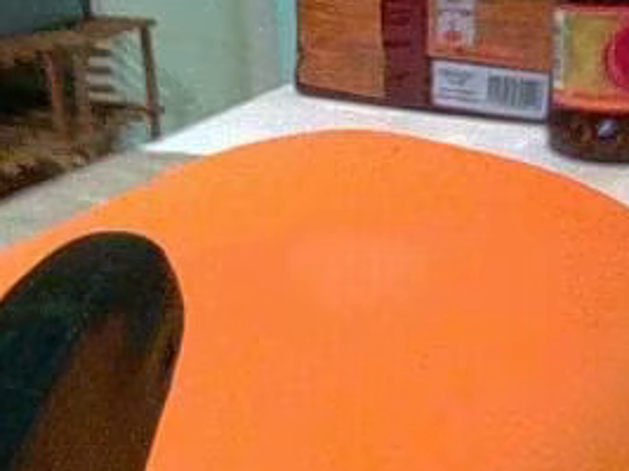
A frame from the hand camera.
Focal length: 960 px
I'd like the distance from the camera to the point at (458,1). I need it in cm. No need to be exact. 49 cm.
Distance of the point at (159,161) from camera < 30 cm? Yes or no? No.
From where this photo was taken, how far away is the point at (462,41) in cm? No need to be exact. 50 cm.
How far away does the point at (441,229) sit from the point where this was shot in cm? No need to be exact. 25 cm.
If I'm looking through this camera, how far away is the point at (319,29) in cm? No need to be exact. 55 cm.
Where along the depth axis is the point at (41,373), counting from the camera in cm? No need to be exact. 7 cm.
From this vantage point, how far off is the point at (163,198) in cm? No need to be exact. 29 cm.
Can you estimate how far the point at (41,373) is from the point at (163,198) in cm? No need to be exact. 22 cm.
